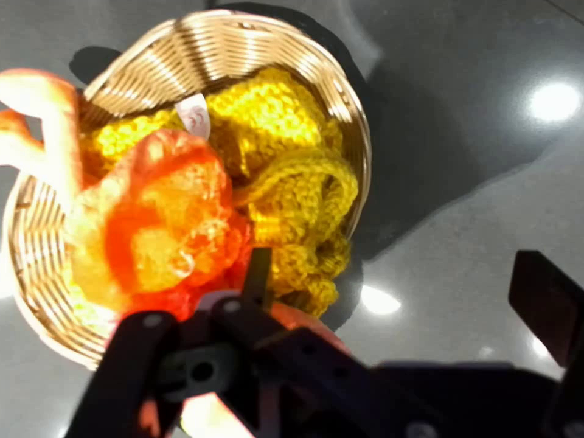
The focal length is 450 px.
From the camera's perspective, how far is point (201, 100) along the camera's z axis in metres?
0.23

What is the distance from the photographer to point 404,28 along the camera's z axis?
0.28 meters

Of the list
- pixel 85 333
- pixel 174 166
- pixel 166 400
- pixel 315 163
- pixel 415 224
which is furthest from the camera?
pixel 415 224

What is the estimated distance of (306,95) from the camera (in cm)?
24.3

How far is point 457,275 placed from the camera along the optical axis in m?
0.31

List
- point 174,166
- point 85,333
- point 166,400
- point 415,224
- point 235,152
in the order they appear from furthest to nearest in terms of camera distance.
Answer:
point 415,224, point 85,333, point 235,152, point 174,166, point 166,400

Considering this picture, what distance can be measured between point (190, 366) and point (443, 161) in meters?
0.23

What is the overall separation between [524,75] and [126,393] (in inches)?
11.43

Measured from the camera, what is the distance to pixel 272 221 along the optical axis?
0.21 m

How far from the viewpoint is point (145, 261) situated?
0.611 feet

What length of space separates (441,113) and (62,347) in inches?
10.67

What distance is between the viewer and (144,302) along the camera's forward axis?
0.623 feet

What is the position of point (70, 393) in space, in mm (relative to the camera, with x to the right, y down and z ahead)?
(-166, 131, 343)

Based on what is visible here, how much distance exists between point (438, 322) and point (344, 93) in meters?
0.18

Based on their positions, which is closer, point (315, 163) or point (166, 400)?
point (166, 400)

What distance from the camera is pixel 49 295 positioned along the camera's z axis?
0.27 metres

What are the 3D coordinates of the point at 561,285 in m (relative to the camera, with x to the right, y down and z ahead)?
(0.080, 0.020, 0.128)

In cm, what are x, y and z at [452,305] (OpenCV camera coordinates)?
(11.6, 6.2, 31.7)

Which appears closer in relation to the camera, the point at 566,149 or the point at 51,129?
the point at 51,129

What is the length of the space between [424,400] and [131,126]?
209 millimetres

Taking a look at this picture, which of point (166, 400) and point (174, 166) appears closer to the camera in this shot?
point (166, 400)

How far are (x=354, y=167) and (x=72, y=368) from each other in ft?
0.85

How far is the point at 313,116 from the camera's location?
0.751 ft
